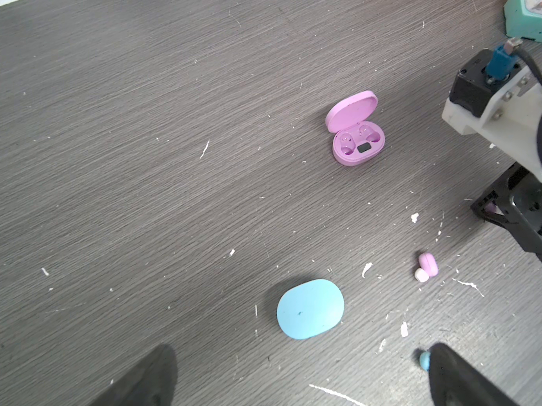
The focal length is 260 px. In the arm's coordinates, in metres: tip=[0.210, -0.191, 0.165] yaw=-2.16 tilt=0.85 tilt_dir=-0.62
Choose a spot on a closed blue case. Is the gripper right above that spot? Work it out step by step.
Closed blue case: at (310, 308)
Going straight down, the gripper lands at: (292, 340)
Gap right in the picture ≈ 0.015 m
Gap up in the picture ≈ 0.023 m
Picture right, in the arm's axes = (cos(yaw), sin(yaw)) = (cos(-2.16), sin(-2.16)) = (-0.556, -0.831)
Picture up, in the arm's axes = (-sin(yaw), cos(yaw)) = (0.831, -0.556)
Move = gap right * picture right + gap up * picture up = 0.015 * (-0.556, -0.831) + 0.023 * (0.831, -0.556) = (0.011, -0.025) m
New position = tip + move = (0.210, -0.191) + (0.011, -0.025) = (0.221, -0.216) m
Distance to move = sqrt(0.011^2 + (-0.025)^2) = 0.027 m
Lined up (within 0.02 m)? 0.027 >= 0.02, so no
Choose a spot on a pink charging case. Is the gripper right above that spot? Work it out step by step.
Pink charging case: at (357, 142)
Going straight down, the gripper lands at: (292, 340)
Gap right in the picture ≈ 0.070 m
Gap up in the picture ≈ 0.181 m
Picture right, in the arm's axes = (cos(yaw), sin(yaw)) = (cos(-2.16), sin(-2.16)) = (-0.556, -0.831)
Picture up, in the arm's axes = (-sin(yaw), cos(yaw)) = (0.831, -0.556)
Move = gap right * picture right + gap up * picture up = 0.070 * (-0.556, -0.831) + 0.181 * (0.831, -0.556) = (0.111, -0.159) m
New position = tip + move = (0.210, -0.191) + (0.111, -0.159) = (0.321, -0.350) m
Distance to move = sqrt(0.111^2 + (-0.159)^2) = 0.194 m
Lined up (within 0.02 m)? 0.194 >= 0.02, so no
